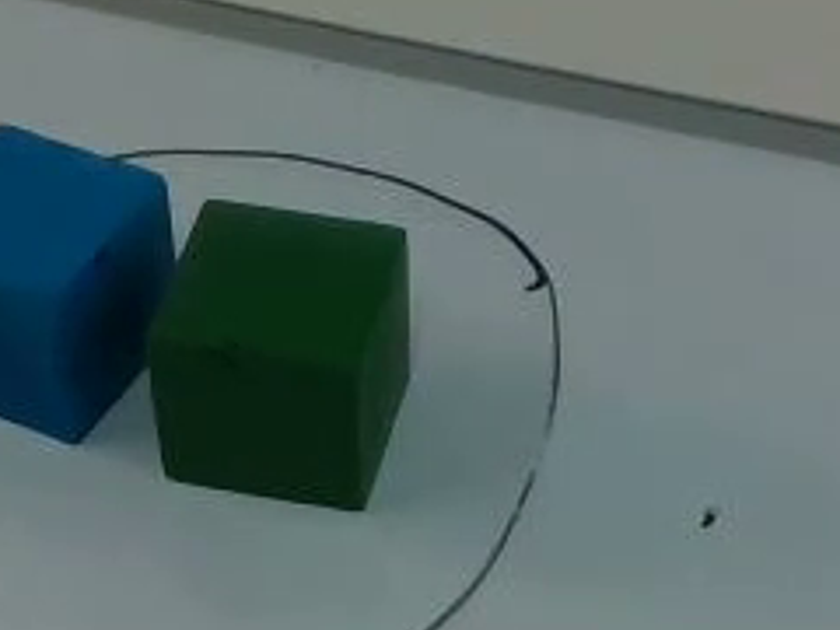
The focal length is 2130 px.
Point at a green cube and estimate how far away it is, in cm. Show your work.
Pixel: (288, 348)
Opposite edges: (257, 493), (301, 210)
Apparent span = √((301 - 257)² + (493 - 210)²) = 286 px
True span ≈ 6.7 cm
Depth = focal length × true span / apparent span = 2130 × 6.7 / 286 = 49.9 cm
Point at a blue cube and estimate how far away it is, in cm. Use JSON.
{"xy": [29, 281], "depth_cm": 48.4}
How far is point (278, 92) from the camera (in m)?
0.612
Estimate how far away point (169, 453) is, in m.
0.500
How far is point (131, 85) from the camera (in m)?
0.617
